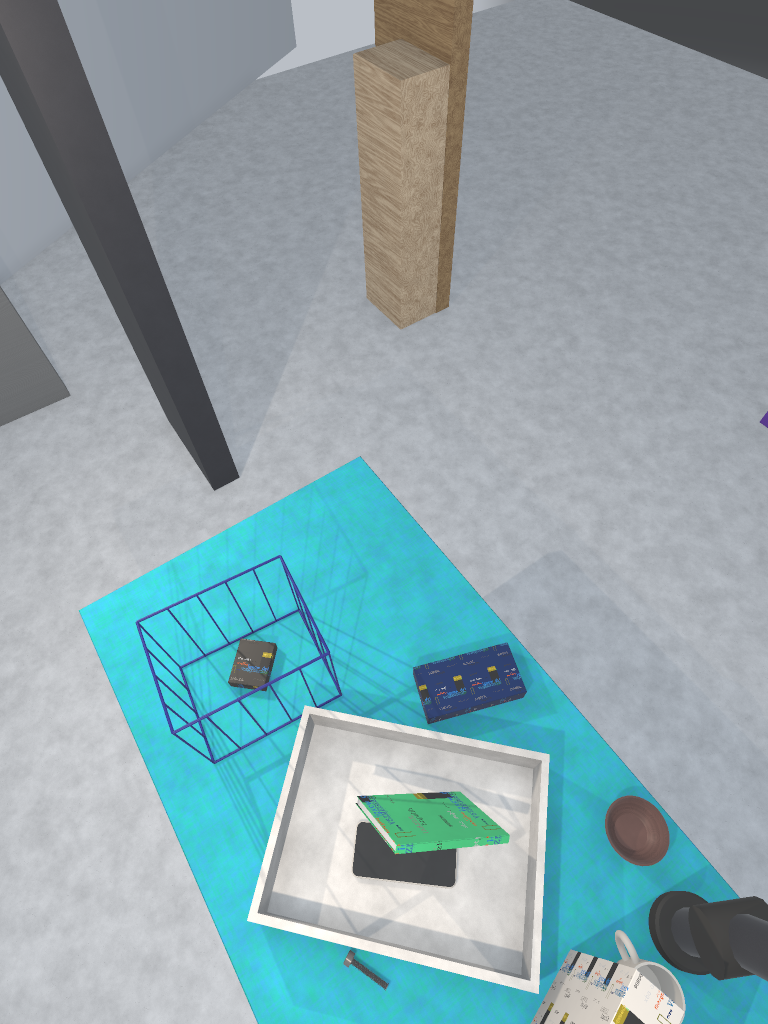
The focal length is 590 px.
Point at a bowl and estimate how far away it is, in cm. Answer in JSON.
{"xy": [637, 830], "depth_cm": 93.3}
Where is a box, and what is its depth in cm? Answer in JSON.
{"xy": [252, 664], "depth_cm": 107.3}
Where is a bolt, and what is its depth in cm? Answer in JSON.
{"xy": [364, 970], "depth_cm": 83.8}
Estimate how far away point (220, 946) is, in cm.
142.3
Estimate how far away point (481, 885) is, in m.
0.899
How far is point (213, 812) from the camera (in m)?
0.965
